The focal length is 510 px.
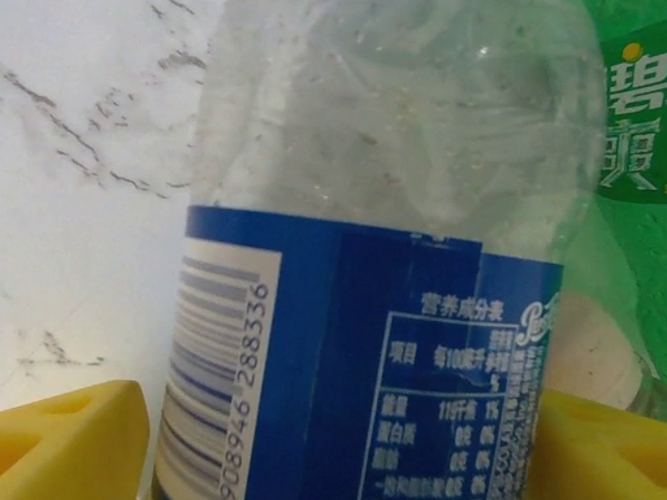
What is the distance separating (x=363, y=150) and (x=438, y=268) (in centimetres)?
1.9

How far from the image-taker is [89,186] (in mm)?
94

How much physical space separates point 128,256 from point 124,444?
35 millimetres

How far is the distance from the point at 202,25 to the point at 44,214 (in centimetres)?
4.7

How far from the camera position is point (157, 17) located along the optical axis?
0.311 ft

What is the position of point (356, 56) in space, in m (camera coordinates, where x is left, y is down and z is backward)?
(-0.003, -0.028, -0.074)

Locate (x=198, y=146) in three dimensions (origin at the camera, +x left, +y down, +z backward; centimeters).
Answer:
(2.5, -2.0, -9.5)

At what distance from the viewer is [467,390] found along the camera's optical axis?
0.063 metres

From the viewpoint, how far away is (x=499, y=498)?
0.219ft

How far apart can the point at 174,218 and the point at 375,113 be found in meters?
0.050

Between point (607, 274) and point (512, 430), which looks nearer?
point (512, 430)

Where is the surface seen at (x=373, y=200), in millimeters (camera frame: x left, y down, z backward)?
(-5, -6, -64)

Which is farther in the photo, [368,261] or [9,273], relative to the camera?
[9,273]

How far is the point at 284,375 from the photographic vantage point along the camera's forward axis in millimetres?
61

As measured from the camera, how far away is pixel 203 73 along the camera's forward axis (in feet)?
0.323

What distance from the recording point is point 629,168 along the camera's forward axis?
9.5 cm

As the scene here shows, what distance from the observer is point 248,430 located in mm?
62

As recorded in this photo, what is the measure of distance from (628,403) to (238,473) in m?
0.078

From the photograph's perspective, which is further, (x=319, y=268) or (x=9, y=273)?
(x=9, y=273)

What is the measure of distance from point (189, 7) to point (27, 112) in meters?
0.036

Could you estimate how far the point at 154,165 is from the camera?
9.8 cm
